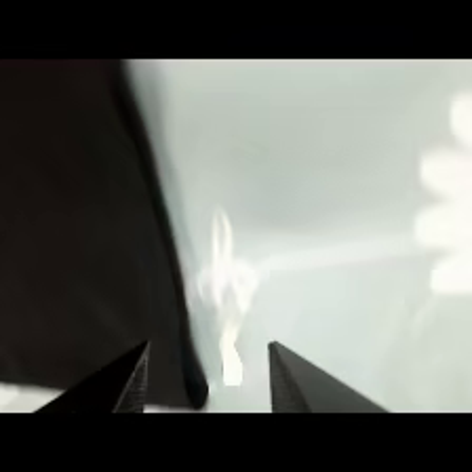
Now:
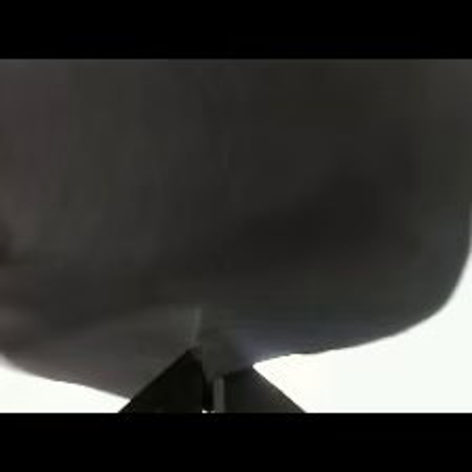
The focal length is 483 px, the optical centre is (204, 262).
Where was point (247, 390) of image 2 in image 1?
on the gripper
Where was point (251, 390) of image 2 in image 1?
on the gripper
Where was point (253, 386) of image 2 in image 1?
on the gripper
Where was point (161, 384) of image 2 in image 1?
on the gripper
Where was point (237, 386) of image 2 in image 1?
on the gripper
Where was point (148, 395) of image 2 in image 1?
on the gripper
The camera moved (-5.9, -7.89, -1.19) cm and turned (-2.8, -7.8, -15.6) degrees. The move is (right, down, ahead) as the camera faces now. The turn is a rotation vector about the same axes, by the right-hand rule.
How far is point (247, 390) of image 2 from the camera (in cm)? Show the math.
Same point in image 1: it moves with the camera, so can't triangulate
Depth ≈ 14.4 cm
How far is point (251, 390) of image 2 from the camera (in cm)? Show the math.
Same point in image 1: it moves with the camera, so can't triangulate
Depth ≈ 14.4 cm
